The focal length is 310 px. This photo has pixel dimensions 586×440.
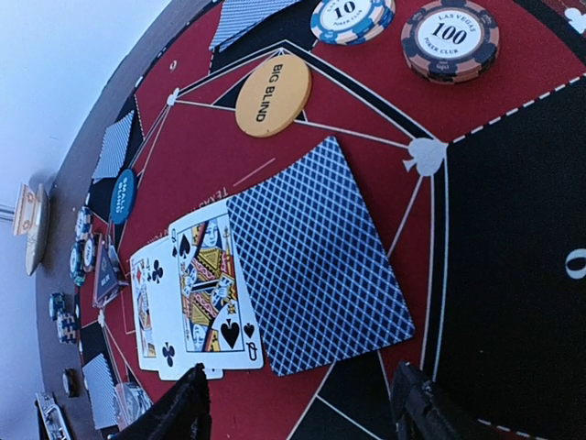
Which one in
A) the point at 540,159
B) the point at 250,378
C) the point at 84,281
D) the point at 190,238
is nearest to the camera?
the point at 540,159

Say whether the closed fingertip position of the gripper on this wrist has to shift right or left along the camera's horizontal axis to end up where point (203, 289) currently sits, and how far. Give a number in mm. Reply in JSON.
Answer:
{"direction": "left", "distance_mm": 50}

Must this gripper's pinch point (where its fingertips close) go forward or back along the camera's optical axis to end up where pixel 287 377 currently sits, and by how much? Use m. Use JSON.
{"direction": "forward", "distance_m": 0.028}

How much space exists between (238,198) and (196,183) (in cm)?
4.5

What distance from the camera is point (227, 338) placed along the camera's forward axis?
13.9 cm

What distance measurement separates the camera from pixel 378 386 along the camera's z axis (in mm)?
99

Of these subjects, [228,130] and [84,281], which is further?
[84,281]

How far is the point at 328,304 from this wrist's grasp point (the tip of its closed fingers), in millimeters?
32

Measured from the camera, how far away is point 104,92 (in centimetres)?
38.6

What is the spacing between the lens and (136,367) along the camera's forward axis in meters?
0.191

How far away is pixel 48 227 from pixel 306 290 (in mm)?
598

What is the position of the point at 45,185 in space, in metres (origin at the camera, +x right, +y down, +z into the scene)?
(-0.580, -0.073, 0.550)

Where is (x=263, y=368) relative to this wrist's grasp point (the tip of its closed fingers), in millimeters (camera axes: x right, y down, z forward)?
(-17, 13, 36)

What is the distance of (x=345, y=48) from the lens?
0.135 m

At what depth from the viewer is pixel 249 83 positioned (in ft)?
0.536

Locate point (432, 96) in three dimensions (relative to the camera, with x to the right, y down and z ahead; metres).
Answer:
(0.052, -0.047, 0.106)

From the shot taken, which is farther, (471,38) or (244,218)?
(244,218)

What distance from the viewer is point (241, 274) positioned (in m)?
0.143

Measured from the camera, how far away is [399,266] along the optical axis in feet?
0.341

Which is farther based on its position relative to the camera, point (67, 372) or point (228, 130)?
point (67, 372)

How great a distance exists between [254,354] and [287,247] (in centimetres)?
5.1

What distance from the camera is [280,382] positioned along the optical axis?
0.122 metres

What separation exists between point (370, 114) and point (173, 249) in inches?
5.19

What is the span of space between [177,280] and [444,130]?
0.155 meters

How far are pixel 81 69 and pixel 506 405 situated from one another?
581mm

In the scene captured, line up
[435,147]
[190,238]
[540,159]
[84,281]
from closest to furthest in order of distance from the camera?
[540,159], [435,147], [190,238], [84,281]

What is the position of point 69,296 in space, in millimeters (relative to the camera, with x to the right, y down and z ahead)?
(-299, 103, 322)
